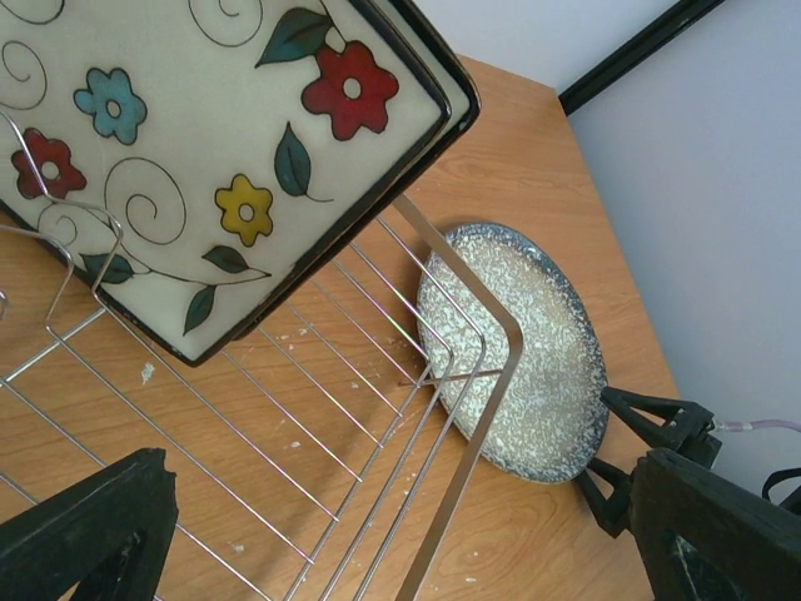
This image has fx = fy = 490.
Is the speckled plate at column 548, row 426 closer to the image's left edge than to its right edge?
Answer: no
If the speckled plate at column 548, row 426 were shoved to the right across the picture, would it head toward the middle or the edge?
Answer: the edge
